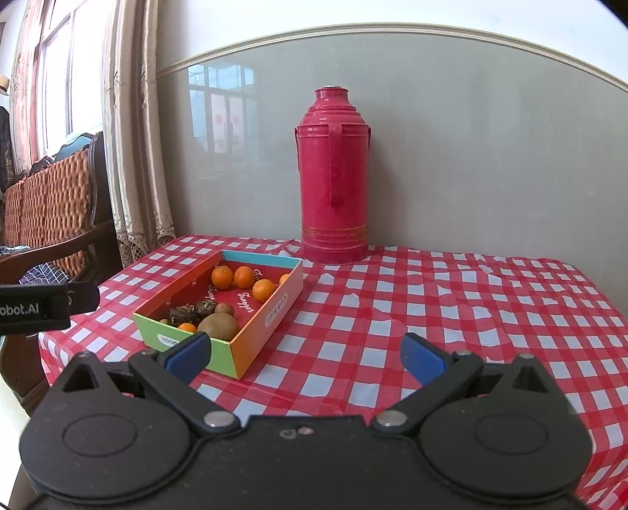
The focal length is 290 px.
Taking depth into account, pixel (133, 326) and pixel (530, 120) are 92.1 centimeters apart.
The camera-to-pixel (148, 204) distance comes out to 78.7 centimeters.
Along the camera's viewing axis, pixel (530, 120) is 46.9 centimeters out.
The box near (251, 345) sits 34.0 centimeters from the camera.
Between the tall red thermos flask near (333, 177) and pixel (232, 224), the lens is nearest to the tall red thermos flask near (333, 177).
